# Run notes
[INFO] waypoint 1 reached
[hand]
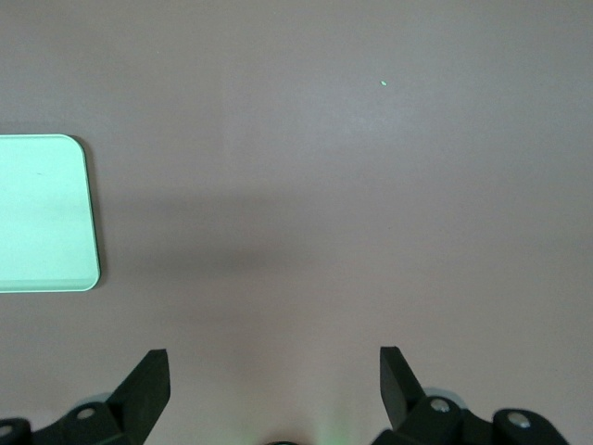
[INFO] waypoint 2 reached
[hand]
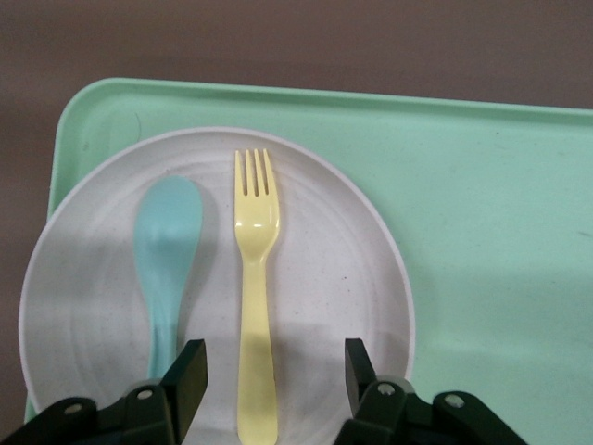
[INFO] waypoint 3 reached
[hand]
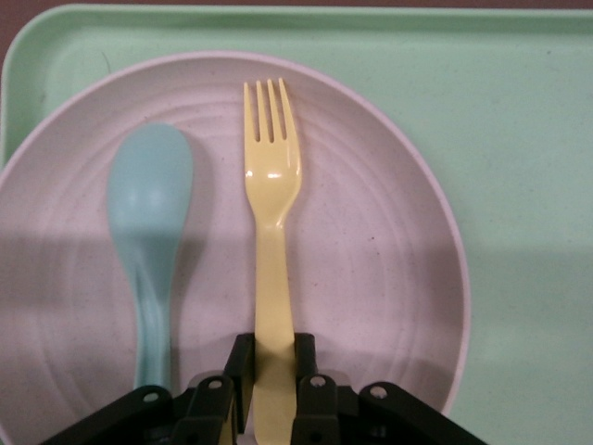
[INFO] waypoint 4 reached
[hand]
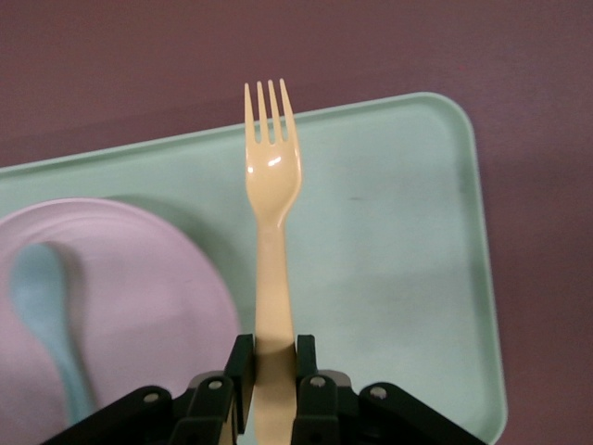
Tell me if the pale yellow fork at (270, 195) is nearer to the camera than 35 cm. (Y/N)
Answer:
Y
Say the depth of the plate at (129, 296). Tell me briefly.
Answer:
25.0 cm from the camera.
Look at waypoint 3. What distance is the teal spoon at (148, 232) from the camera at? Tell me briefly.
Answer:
About 14.8 cm.
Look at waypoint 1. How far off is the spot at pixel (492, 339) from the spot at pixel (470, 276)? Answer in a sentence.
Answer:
It's about 13.4 cm.
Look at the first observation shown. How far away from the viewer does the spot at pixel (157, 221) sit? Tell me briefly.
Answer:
Roughly 60.4 cm from the viewpoint.
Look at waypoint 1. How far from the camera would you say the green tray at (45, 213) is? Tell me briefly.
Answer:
59.8 cm or so.
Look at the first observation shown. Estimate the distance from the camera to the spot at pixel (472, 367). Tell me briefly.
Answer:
66.3 cm, roughly.
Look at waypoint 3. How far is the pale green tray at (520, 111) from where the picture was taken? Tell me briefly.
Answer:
Estimated at 15.9 cm.
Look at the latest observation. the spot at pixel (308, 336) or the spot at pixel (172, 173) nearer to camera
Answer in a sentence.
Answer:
The spot at pixel (308, 336) is nearer the lens.
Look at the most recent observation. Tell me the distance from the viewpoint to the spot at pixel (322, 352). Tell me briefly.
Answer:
Roughly 26.1 cm from the viewpoint.
